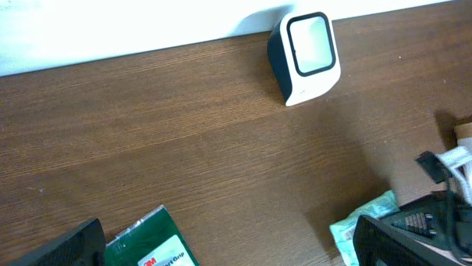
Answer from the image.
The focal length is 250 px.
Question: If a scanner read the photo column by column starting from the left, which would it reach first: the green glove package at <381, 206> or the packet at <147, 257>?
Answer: the packet

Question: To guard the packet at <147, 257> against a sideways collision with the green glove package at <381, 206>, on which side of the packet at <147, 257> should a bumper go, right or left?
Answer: right

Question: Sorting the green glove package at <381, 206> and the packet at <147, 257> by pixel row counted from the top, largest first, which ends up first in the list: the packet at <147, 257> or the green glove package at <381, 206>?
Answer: the packet

